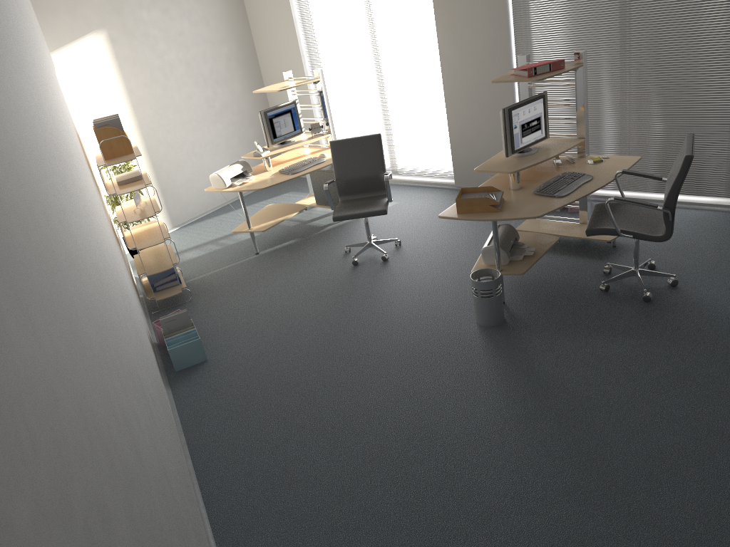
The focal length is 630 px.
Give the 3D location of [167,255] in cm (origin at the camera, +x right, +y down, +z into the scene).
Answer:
(-182, -17, 584)

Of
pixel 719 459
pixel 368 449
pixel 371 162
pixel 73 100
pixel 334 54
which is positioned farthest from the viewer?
pixel 334 54

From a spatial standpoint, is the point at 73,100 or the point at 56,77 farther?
the point at 73,100

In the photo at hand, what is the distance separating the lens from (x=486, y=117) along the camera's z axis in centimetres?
654

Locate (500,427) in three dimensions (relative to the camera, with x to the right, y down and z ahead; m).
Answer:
(0.76, 0.87, 3.55)

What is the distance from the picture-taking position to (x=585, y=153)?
5140 mm

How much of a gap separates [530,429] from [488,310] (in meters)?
1.11

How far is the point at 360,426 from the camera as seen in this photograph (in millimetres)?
3773

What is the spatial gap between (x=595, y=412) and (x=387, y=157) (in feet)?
15.9

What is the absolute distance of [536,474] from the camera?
10.5 feet

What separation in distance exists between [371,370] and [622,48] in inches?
142

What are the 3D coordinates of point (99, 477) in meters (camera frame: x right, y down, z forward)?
(-0.45, 0.35, 1.08)

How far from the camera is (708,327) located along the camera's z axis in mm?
4033

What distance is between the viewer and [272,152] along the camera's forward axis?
6.52 metres

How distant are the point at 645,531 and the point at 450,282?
2.69 metres

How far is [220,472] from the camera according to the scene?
143 inches

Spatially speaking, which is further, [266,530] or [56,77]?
[56,77]

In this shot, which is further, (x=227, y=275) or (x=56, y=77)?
(x=227, y=275)

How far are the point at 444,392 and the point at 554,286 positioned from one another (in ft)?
4.81

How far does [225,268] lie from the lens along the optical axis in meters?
6.32

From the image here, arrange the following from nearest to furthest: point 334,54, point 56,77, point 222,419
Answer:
1. point 222,419
2. point 56,77
3. point 334,54

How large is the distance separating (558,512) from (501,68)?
4.52 meters

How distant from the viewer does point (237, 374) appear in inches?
178
